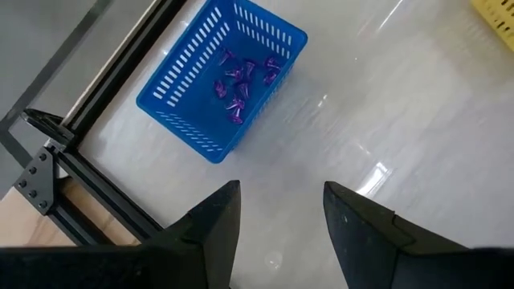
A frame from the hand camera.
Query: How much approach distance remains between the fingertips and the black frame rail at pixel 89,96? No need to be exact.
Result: The black frame rail at pixel 89,96: 23 centimetres.
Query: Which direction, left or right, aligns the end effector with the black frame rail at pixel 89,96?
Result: For the black frame rail at pixel 89,96, it's left.
